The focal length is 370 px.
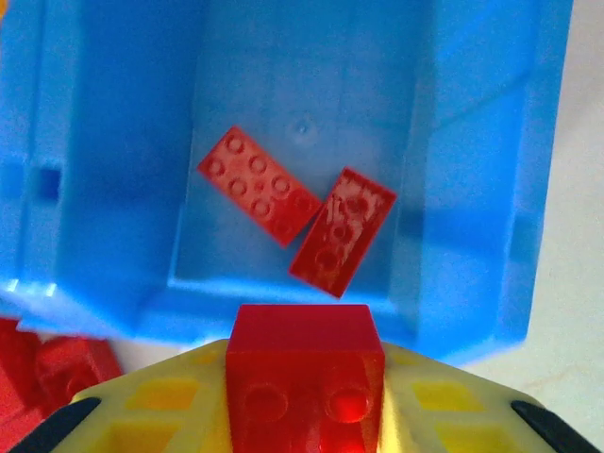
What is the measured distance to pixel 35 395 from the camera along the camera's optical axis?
0.652 ft

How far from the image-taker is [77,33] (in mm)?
105

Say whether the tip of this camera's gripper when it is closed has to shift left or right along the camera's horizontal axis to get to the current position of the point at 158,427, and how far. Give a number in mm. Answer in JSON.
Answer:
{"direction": "left", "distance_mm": 24}

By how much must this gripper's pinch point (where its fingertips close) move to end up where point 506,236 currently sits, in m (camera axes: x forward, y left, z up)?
(0.020, -0.062, 0.031)

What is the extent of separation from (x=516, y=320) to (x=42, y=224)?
14.3cm

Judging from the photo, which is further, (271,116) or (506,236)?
(271,116)

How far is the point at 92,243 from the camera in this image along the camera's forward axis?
125mm

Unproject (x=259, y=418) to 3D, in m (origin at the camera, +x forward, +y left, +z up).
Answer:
(0.072, 0.008, -0.037)

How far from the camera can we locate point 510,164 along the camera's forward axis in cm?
11.6

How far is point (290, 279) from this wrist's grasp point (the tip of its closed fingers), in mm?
117

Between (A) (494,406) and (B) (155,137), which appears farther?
(B) (155,137)

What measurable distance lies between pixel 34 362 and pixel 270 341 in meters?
0.196

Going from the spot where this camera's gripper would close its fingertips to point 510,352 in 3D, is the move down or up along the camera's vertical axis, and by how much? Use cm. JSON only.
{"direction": "down", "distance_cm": 4.3}

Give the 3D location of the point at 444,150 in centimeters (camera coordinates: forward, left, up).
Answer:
(17.0, -6.6, 3.5)

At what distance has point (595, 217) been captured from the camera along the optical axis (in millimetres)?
221

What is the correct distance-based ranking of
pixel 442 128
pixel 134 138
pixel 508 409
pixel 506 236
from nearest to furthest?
pixel 508 409 < pixel 506 236 < pixel 134 138 < pixel 442 128

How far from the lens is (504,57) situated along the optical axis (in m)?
0.128

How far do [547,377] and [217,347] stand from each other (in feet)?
0.756

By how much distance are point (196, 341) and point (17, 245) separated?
0.273ft

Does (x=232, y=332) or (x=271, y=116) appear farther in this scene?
(x=271, y=116)

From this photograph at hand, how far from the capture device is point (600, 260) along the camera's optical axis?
0.222 metres

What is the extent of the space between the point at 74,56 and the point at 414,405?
124 mm

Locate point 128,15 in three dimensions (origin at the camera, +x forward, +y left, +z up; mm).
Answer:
(129, 60, 74)

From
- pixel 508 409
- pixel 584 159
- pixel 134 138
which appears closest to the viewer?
pixel 508 409

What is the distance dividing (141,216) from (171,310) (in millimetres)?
46

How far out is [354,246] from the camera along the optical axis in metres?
0.194

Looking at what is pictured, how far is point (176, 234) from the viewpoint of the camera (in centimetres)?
20.7
